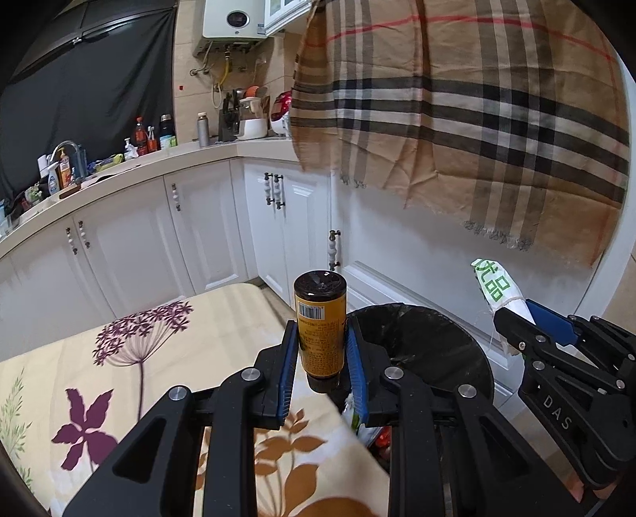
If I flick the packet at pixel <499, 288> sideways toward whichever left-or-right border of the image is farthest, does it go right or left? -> left
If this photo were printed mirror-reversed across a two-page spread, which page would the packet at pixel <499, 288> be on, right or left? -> left
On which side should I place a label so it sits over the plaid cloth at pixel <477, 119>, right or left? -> right
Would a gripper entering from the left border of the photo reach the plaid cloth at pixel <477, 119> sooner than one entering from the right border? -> no
